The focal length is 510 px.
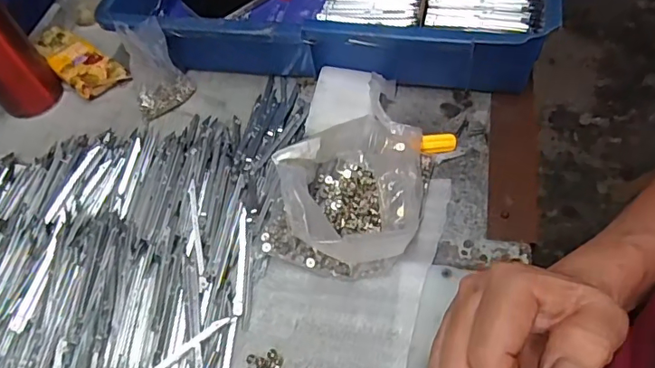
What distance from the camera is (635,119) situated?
1.140 meters

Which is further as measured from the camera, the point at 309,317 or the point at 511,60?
the point at 511,60

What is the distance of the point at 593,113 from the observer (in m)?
1.148

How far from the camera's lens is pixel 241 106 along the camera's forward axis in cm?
50.6

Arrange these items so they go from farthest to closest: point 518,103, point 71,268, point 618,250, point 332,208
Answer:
point 518,103
point 332,208
point 71,268
point 618,250

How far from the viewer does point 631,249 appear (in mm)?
274

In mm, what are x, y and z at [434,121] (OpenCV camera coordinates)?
(100, -58, 466)

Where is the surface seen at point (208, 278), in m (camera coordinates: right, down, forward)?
(-0.090, 0.072, 0.392)

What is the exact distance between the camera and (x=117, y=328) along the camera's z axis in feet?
1.168

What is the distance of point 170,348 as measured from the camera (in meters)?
0.362

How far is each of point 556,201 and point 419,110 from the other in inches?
29.71

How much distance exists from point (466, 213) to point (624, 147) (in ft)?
3.112

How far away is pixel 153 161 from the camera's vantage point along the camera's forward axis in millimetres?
443

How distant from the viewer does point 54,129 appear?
511 mm

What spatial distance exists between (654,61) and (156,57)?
131.8cm

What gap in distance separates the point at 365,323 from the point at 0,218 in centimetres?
30.7

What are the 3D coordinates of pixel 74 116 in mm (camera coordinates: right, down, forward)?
(-254, -68, 522)

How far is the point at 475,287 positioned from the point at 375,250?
0.129 meters

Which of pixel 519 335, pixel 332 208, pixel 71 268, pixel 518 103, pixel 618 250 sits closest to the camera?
pixel 519 335

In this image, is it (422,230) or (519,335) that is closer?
(519,335)

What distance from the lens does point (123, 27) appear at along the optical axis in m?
0.470

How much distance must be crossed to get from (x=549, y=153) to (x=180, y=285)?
0.991 m
